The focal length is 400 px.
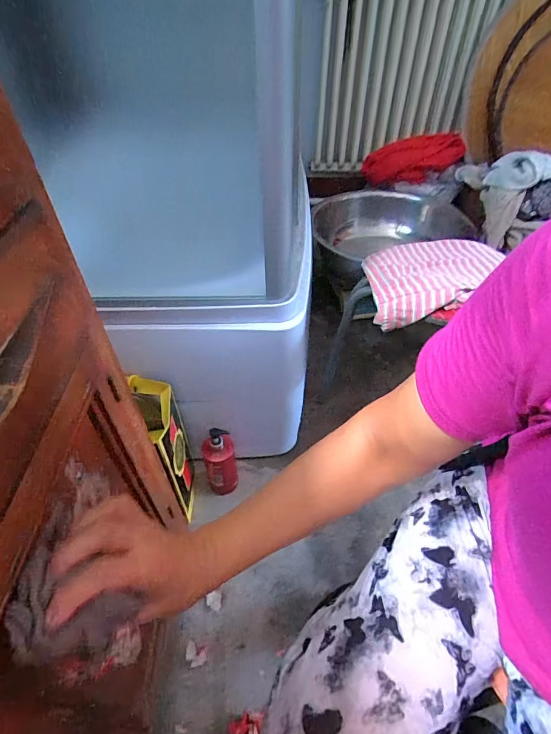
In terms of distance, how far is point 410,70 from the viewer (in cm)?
135.5

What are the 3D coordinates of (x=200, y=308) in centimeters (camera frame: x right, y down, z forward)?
(-13.2, -10.3, 71.2)

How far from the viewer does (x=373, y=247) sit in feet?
4.458

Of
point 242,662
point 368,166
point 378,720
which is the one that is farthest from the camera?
point 368,166

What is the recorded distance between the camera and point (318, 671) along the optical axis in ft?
1.173

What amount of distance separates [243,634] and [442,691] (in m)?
0.504

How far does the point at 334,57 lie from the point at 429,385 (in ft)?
4.703

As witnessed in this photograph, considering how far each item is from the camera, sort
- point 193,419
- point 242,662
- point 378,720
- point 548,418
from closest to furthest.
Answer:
point 548,418
point 378,720
point 242,662
point 193,419

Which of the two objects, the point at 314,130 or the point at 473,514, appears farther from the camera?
the point at 314,130

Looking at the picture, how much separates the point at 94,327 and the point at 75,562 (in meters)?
0.218

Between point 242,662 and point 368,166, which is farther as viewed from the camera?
point 368,166

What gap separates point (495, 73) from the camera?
1203 millimetres

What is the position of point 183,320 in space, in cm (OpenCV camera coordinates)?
(-16.5, -8.3, 72.5)

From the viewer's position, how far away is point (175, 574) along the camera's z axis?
0.341 m

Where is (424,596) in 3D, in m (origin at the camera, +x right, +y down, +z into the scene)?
(0.142, 0.219, 0.386)

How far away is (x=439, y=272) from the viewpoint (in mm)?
758

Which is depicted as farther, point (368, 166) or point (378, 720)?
point (368, 166)

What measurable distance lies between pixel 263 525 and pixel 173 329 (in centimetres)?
43.9

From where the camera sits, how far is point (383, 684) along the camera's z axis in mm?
337

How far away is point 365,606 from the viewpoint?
395 mm

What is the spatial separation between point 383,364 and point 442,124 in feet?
3.058

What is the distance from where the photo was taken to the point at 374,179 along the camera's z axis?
1.413 meters

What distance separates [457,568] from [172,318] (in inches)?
22.23
